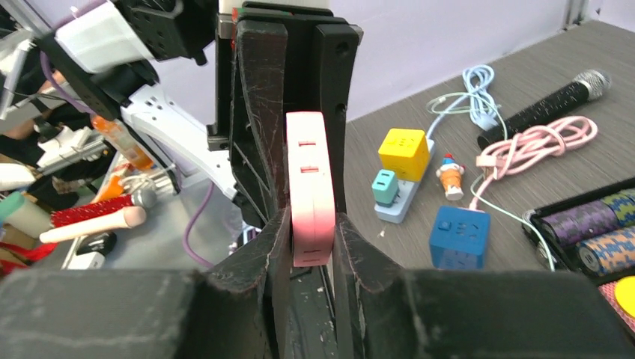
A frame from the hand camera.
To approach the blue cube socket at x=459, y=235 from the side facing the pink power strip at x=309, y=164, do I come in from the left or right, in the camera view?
left

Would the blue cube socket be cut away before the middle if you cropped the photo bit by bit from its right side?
yes

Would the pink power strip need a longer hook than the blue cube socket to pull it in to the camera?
no

